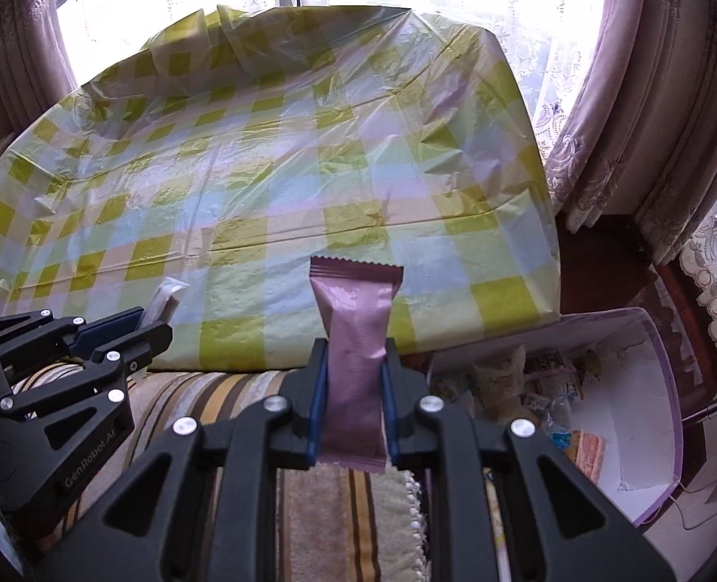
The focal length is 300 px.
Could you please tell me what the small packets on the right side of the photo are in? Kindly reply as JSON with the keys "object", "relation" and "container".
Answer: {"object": "small packets", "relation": "in", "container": "open white box with a purple rim"}
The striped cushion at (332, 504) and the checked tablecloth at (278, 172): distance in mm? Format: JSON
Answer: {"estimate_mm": 328}
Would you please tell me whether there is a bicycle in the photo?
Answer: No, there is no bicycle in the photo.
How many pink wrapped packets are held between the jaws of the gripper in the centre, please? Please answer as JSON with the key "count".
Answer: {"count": 1}
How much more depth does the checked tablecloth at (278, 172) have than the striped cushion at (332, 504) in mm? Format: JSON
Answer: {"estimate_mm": 201}
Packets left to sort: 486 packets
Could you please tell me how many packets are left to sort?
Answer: There are 486 packets left to sort.
